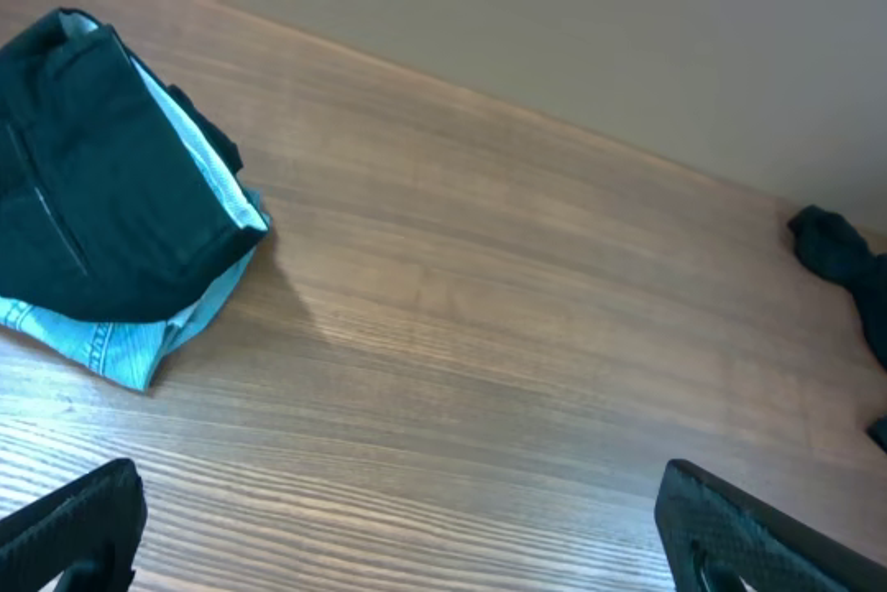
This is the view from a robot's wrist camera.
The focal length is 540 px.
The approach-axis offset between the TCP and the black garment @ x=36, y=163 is 10.9 in.
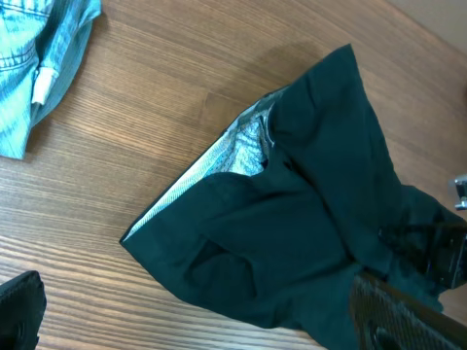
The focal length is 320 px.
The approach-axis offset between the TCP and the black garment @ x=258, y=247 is 9.4 in.
